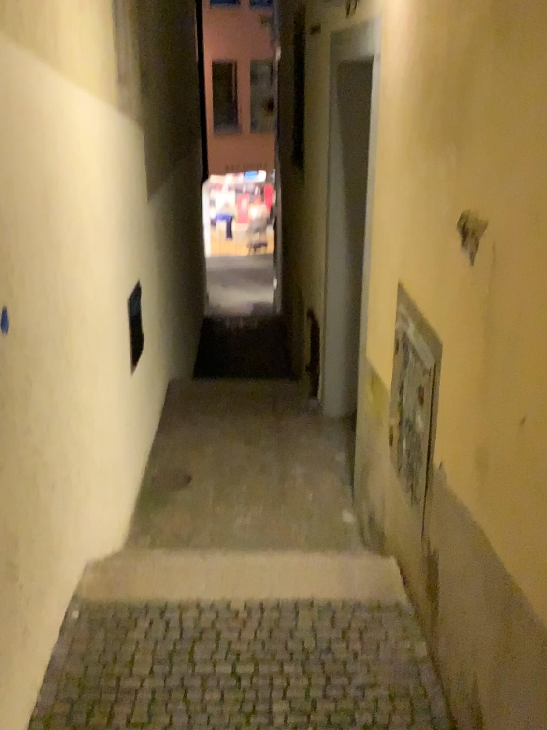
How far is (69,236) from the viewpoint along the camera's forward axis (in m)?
3.10

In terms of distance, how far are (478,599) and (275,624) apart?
39.5 inches

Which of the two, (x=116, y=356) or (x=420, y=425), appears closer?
(x=420, y=425)

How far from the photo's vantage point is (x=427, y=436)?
2.80m

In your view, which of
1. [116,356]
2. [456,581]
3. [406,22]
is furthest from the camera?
[116,356]

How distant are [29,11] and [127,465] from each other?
2.66 metres

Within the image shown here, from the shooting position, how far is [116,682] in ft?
8.42

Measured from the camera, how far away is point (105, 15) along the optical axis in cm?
386

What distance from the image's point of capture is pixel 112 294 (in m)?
4.08

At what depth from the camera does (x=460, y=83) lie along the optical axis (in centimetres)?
234

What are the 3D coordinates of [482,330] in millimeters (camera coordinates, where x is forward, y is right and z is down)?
(2134, 571, -93)

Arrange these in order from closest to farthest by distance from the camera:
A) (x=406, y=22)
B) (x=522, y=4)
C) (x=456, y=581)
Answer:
(x=522, y=4)
(x=456, y=581)
(x=406, y=22)

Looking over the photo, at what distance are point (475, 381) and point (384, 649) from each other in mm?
1105

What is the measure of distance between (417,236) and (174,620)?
1.75 m

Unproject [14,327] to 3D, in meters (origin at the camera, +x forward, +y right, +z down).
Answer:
(2.31, -0.78, -0.11)

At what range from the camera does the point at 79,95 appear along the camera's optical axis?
3.41 metres

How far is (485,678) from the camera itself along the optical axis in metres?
2.11

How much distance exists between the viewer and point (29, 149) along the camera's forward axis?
2.54m

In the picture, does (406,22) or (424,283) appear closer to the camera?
(424,283)

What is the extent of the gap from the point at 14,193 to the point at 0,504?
37.2 inches

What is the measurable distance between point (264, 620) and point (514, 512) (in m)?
1.40

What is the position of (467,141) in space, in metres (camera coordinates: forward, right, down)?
(2.27, 0.56, -0.64)
